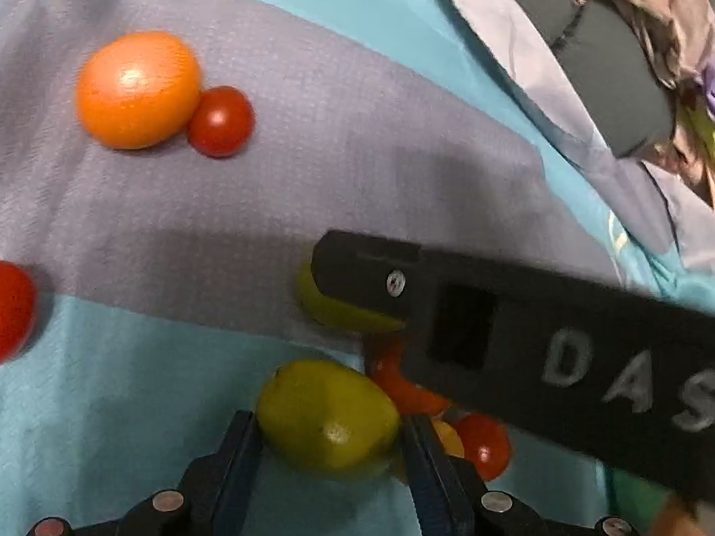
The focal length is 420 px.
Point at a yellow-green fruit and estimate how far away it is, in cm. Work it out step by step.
Location: (321, 412)
Edges: (264, 387), (389, 449)
Size in the image = sqrt((389 - 264)^2 + (449 - 387)^2) = 140 px
Actual size: about 3.8 cm
Distance from the camera = focal length * actual size / size in the image = 420 * 3.8 / 140 = 11.4 cm
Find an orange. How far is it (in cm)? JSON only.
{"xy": [137, 91], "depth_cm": 10.8}
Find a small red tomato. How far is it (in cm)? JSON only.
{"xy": [224, 122], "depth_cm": 13.9}
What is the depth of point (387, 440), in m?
0.109
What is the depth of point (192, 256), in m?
0.135
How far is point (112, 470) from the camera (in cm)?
9.8
